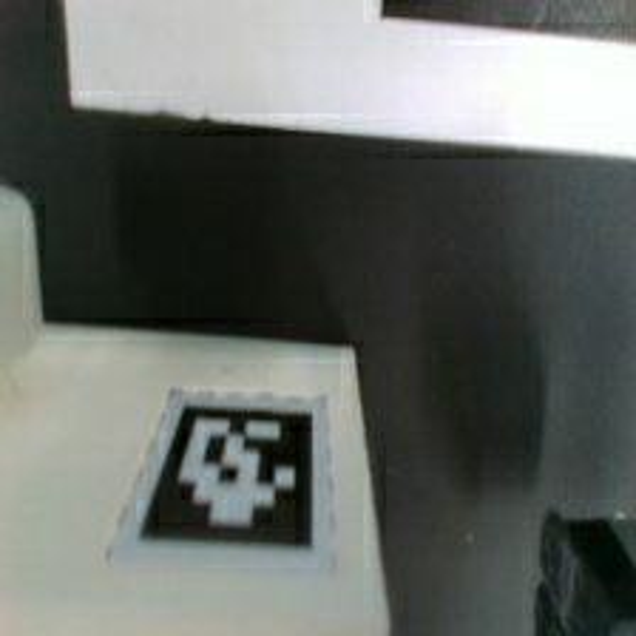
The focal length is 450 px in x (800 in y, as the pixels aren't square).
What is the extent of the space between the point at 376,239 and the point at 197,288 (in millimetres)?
34

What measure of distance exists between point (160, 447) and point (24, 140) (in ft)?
0.142

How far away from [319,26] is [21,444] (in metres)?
0.058

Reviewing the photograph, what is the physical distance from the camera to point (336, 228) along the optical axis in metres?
0.083

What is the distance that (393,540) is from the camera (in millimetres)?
95

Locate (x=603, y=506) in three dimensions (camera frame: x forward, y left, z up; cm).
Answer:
(9.5, -5.9, -2.3)

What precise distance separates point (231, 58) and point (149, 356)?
3.3 centimetres

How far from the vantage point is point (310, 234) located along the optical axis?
0.272 feet

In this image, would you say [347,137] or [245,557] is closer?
[245,557]

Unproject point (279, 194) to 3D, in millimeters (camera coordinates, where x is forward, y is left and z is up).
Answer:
(82, 8, 12)

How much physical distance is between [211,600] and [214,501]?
0.010m

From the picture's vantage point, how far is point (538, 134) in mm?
80

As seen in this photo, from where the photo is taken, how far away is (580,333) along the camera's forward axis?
3.45 inches

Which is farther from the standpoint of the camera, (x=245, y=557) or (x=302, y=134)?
(x=302, y=134)

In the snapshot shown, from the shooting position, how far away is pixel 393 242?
0.084 meters

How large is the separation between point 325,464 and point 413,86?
0.040 meters

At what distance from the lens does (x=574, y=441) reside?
9.2cm

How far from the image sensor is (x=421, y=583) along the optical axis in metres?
0.097

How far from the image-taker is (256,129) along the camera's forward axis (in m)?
0.079

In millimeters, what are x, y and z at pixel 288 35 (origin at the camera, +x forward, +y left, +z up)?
(77, 6, 27)
